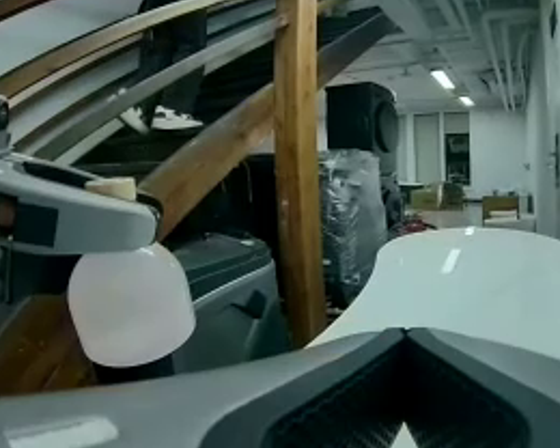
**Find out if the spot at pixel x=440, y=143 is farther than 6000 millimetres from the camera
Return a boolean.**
False

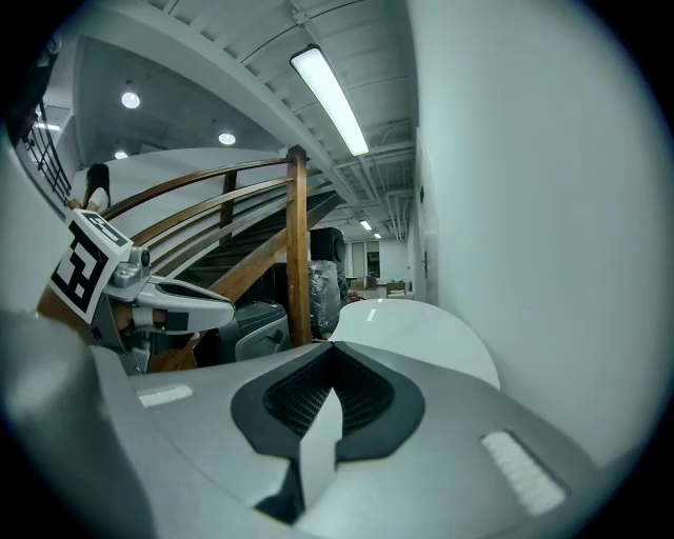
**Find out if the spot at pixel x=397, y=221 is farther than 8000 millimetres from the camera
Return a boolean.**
False

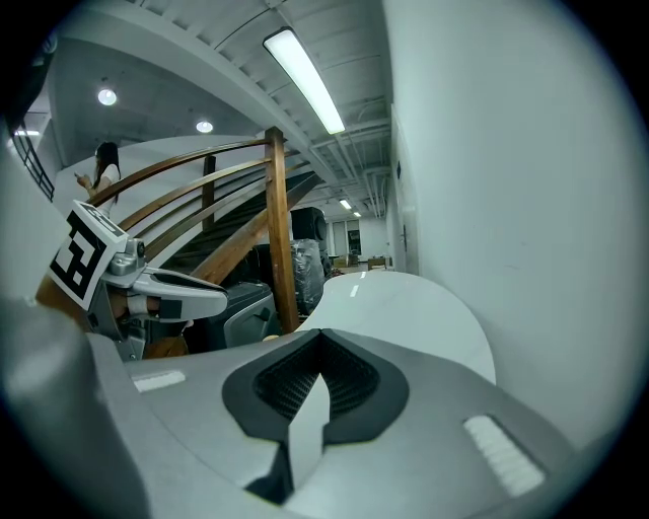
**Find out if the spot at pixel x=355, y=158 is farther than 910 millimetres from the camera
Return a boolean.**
True

